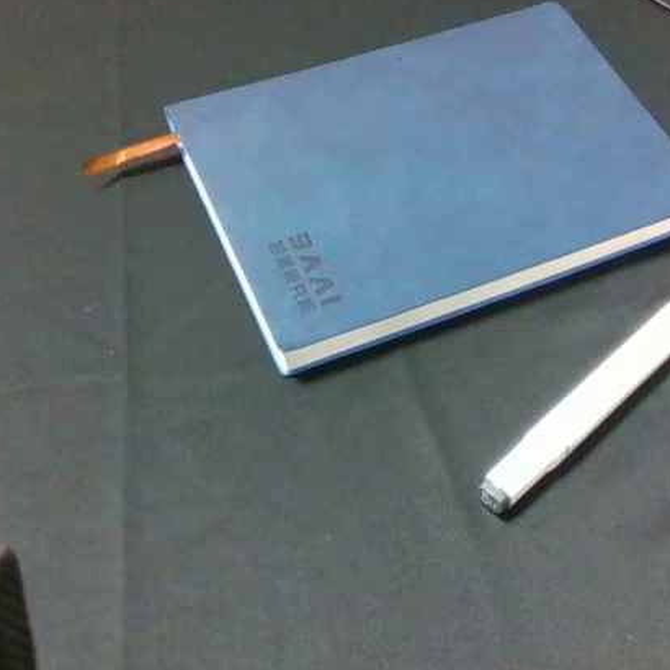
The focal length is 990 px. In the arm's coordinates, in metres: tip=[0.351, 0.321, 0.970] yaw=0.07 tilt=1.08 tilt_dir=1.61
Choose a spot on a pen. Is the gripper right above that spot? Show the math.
Pen: pixel (605, 391)
Spot straight below the gripper: below the image
Gap right in the image ≈ 0.092 m
Gap up in the image ≈ 0.183 m
Image right, in the arm's axes = (cos(yaw), sin(yaw)) = (cos(0.07), sin(0.07)) = (0.998, 0.070)
Image up, in the arm's axes = (-sin(yaw), cos(yaw)) = (-0.070, 0.998)
Move = gap right × image right + gap up × image up = 0.092 × (0.998, 0.070) + 0.183 × (-0.070, 0.998) = (0.079, 0.189) m
New position = tip + move = (0.351, 0.321) + (0.079, 0.189) = (0.430, 0.510) m
Distance to move = √(0.079² + 0.189²) = 0.205 m
Lined up (within 0.02 m)? 0.205 ≥ 0.02, so no
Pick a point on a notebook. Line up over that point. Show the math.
Notebook: pixel (438, 180)
Spot straight below the gripper: below the image
Gap right in the image ≈ 0.027 m
Gap up in the image ≈ 0.283 m
Image right, in the arm's axes = (cos(yaw), sin(yaw)) = (cos(0.07), sin(0.07)) = (0.998, 0.070)
Image up, in the arm's axes = (-sin(yaw), cos(yaw)) = (-0.070, 0.998)
Move = gap right × image right + gap up × image up = 0.027 × (0.998, 0.070) + 0.283 × (-0.070, 0.998) = (0.007, 0.284) m
New position = tip + move = (0.351, 0.321) + (0.007, 0.284) = (0.358, 0.605) m
Distance to move = √(0.007² + 0.284²) = 0.284 m
Lined up to begin with (within 0.02 m)? 0.284 ≥ 0.02, so no
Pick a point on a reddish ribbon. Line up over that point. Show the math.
Reddish ribbon: pixel (129, 157)
Spot straight below the gripper: below the image
Gap right in the image ≈ -0.112 m
Gap up in the image ≈ 0.303 m
Image right, in the arm's axes = (cos(yaw), sin(yaw)) = (cos(0.07), sin(0.07)) = (0.998, 0.070)
Image up, in the arm's axes = (-sin(yaw), cos(yaw)) = (-0.070, 0.998)
Move = gap right × image right + gap up × image up = -0.112 × (0.998, 0.070) + 0.303 × (-0.070, 0.998) = (-0.133, 0.295) m
New position = tip + move = (0.351, 0.321) + (-0.133, 0.295) = (0.218, 0.616) m
Distance to move = √((-0.133)² + 0.295²) = 0.324 m
Lined up to begin with (within 0.02 m)? 0.324 ≥ 0.02, so no
